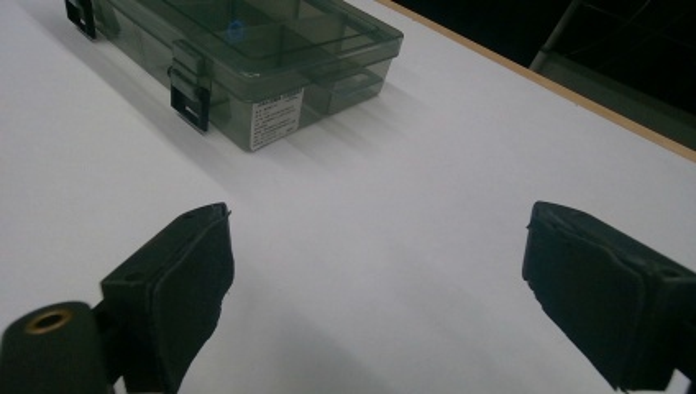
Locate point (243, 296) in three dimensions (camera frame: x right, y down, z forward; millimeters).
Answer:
(-40, 38, 137)

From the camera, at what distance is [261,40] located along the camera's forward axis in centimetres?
21.0

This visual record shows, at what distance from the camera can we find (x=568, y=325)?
0.078 m

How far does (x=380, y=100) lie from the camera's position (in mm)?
265

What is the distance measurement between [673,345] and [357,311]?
10.0cm

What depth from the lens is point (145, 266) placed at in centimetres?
6.2

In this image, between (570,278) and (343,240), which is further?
(343,240)

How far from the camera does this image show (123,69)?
0.218 metres

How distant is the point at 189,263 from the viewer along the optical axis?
0.069 metres

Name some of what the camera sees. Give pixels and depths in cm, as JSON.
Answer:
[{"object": "box", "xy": [238, 58], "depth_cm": 16.6}]

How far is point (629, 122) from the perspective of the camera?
41.0 cm

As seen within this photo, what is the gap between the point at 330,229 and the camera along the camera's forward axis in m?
0.170

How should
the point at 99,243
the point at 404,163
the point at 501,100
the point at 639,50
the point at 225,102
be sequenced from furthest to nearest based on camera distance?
the point at 639,50
the point at 501,100
the point at 404,163
the point at 225,102
the point at 99,243

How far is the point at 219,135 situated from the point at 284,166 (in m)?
0.041

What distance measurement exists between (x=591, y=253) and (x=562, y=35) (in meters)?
1.683

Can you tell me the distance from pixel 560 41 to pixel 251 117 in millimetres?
1665

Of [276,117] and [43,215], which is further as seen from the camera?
[276,117]

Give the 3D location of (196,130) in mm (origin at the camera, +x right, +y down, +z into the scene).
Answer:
(-83, -37, 195)
